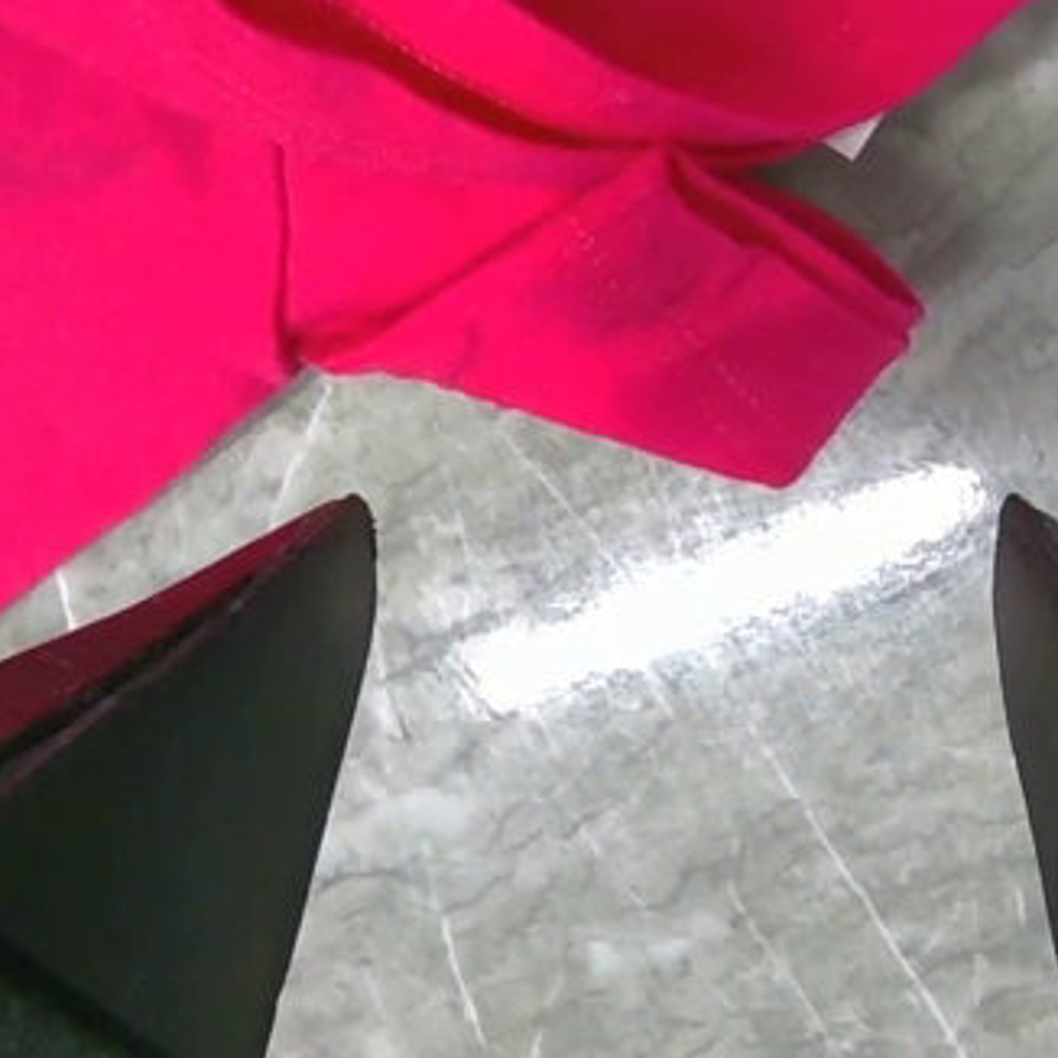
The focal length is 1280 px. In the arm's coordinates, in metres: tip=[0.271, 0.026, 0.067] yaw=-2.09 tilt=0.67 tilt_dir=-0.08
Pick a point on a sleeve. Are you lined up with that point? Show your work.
Sleeve: pixel (637, 300)
Spot straight below the gripper: (767, 442)
Gap right in the image ≈ -0.016 m
Gap up in the image ≈ 0.021 m
Image right, in the arm's axes = (cos(yaw), sin(yaw)) = (cos(-2.09), sin(-2.09)) = (-0.496, -0.868)
Image up, in the arm's axes = (-sin(yaw), cos(yaw)) = (0.868, -0.496)
Move = gap right × image right + gap up × image up = -0.016 × (-0.496, -0.868) + 0.021 × (0.868, -0.496) = (0.026, 0.003) m
New position = tip + move = (0.271, 0.026) + (0.026, 0.003) = (0.297, 0.029) m
Length of the move = √(0.026² + 0.003²) = 0.026 m
Lined up (within 0.02 m)? 0.026 ≥ 0.02, so no
